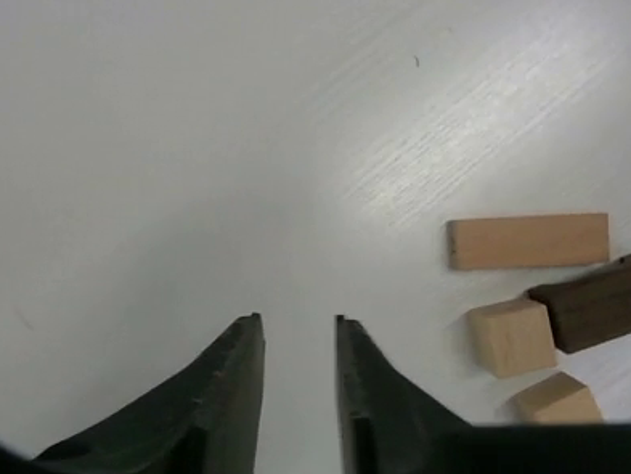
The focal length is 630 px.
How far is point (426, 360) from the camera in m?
0.315

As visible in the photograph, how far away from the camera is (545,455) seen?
3.3cm

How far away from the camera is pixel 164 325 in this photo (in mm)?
315

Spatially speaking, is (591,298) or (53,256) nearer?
(591,298)

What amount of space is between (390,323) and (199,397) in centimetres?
22.2

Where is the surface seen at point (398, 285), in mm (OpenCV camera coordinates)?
(42, 24, 314)

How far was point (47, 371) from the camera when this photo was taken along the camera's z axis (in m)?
0.316

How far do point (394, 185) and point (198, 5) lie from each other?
0.424 ft

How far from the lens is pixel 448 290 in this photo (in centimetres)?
31.4

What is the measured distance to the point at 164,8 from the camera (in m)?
0.308

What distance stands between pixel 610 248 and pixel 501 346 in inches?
3.21

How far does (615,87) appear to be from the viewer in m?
0.310

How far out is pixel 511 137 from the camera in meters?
0.311

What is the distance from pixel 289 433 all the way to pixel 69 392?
4.45 inches

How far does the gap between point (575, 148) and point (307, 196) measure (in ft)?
0.444

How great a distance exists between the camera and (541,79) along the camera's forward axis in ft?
1.016

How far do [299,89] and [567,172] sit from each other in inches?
5.48

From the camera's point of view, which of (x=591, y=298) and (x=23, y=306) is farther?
(x=23, y=306)

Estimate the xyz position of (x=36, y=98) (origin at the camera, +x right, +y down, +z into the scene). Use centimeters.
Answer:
(-13.7, -6.7, 31.0)

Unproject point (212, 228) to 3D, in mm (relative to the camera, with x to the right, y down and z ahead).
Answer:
(-51, -4, 313)
